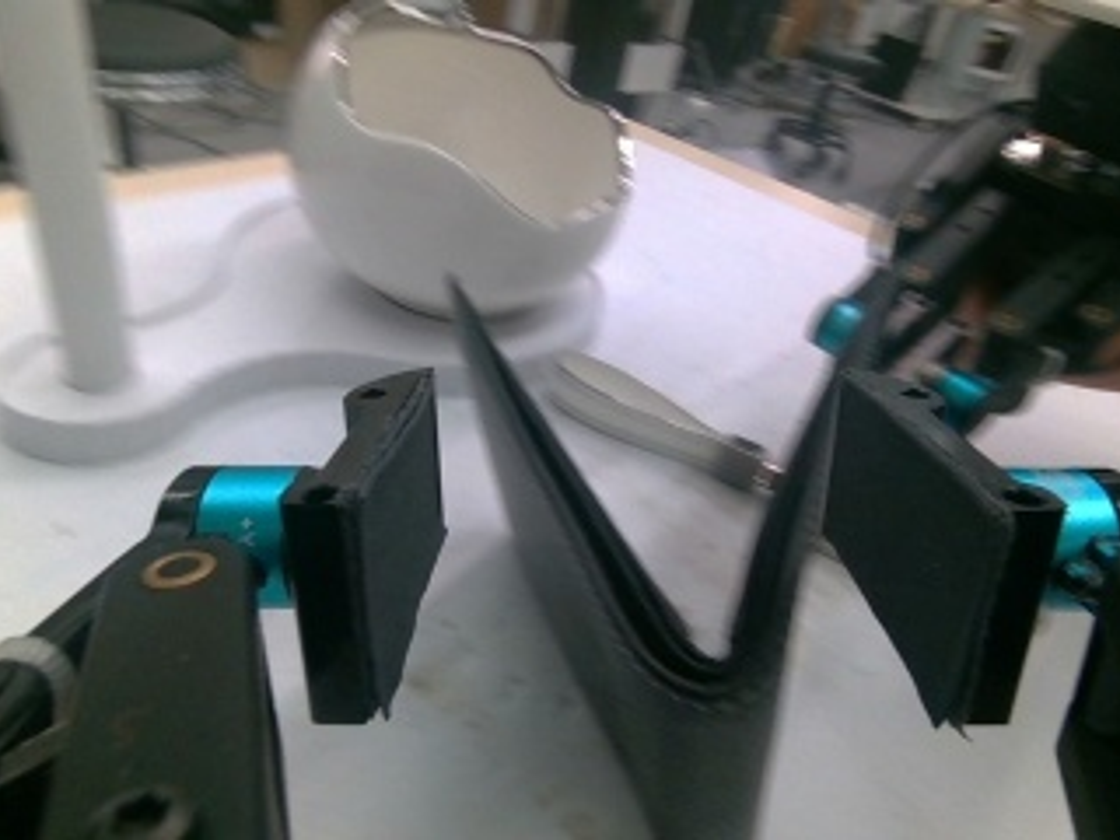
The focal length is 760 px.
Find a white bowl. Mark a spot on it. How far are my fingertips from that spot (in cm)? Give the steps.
Where the fingertips would meet: pixel (636, 462), depth ≈ 11.2 cm
White bowl: pixel (435, 173), depth ≈ 24.6 cm
Forward = object depth − fingertip depth = 24.6 − 11.2 = 13.4 cm
Right of the fingertips ≈ -5.2 cm
Down from the fingertips ≈ -8.6 cm
Distance = √(forward² + right² + down²) = √(13.4² + (-5.2)² + (-8.6)²) = 16.7 cm
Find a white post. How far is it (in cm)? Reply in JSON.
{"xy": [61, 194], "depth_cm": 20.1}
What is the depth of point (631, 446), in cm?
29.1
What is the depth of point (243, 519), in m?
0.08
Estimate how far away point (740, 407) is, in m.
0.33
